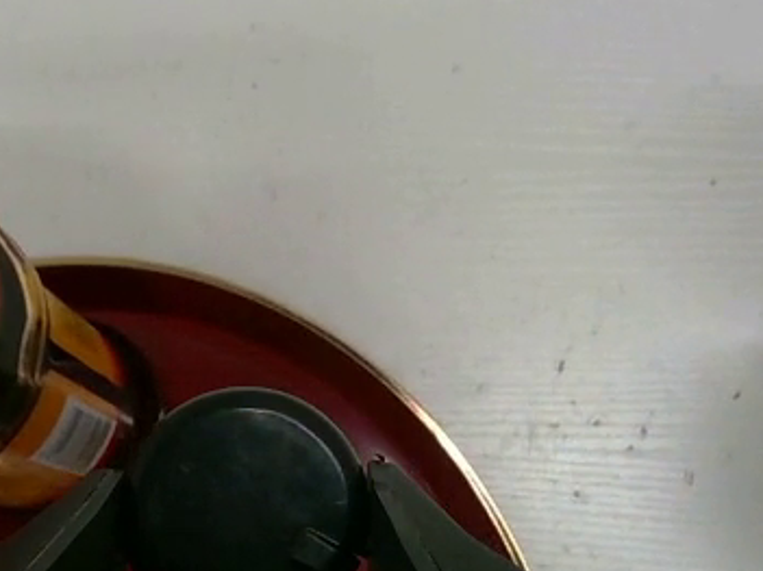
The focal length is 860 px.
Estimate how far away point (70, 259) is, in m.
0.273
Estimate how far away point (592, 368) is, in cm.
26.8
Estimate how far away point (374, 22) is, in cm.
30.7
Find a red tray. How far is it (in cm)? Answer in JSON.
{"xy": [457, 465], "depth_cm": 24.2}
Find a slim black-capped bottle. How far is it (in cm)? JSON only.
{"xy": [246, 504], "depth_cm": 13.9}
